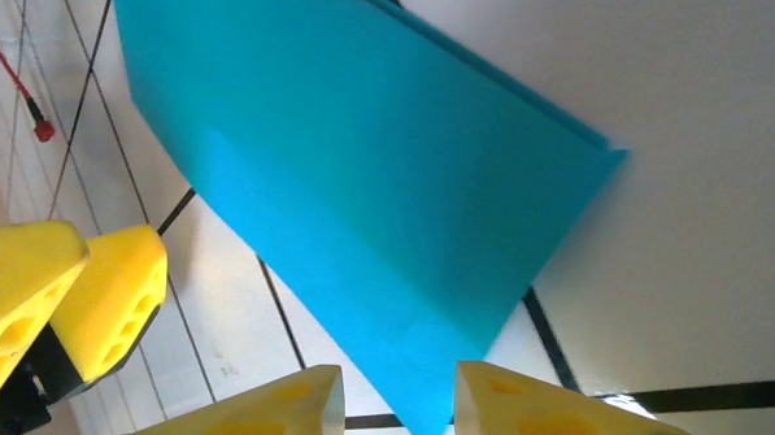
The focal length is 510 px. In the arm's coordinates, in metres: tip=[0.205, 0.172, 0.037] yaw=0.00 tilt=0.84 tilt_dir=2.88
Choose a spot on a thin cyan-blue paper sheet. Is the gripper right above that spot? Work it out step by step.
Thin cyan-blue paper sheet: pixel (405, 183)
Where the gripper would land: (487, 337)
Offset right in the image ≈ -0.022 m
Offset up in the image ≈ 0.031 m
Image right, in the arm's axes = (cos(yaw), sin(yaw)) = (cos(0.00), sin(0.00)) = (1.000, 0.000)
Image up, in the arm's axes = (-sin(yaw), cos(yaw)) = (0.000, 1.000)
Move = offset right × image right + offset up × image up = -0.022 × (1.000, 0.000) + 0.031 × (0.000, 1.000) = (-0.022, 0.031) m
Target = tip + move = (0.205, 0.172) + (-0.022, 0.031) = (0.183, 0.203) m
Length of the move = √((-0.022)² + 0.031²) = 0.038 m
Lined up (within 0.02 m)? 0.038 ≥ 0.02, so no
